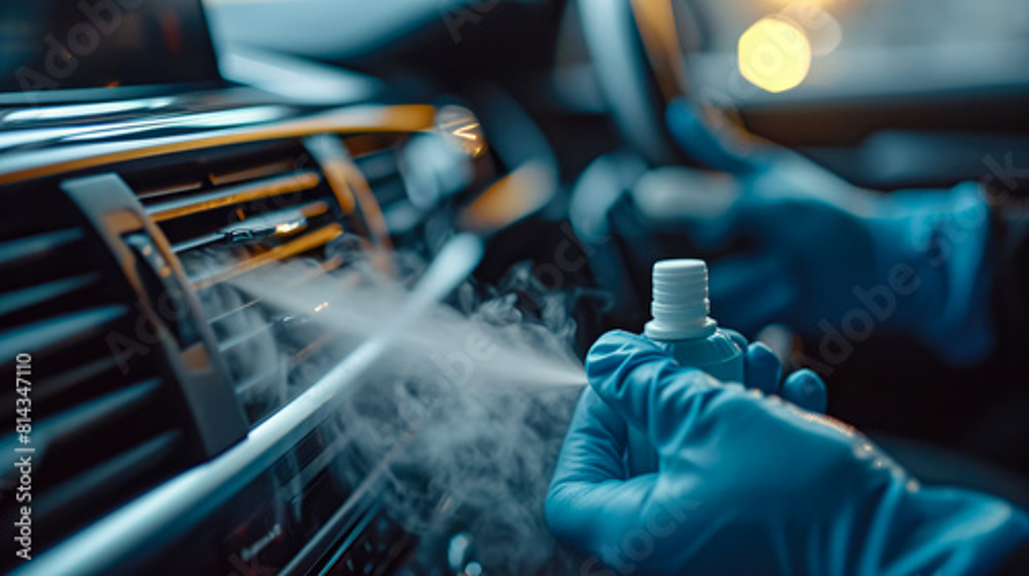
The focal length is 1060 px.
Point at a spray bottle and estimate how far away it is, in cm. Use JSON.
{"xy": [684, 338], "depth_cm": 35.0}
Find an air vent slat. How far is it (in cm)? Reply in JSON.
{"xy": [233, 196], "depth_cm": 39.4}
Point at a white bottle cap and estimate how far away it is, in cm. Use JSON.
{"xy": [680, 301], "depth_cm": 34.5}
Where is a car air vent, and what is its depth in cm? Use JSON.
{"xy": [256, 237], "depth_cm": 38.9}
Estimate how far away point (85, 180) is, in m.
0.327
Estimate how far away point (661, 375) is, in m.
0.341
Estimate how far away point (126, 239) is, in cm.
32.7
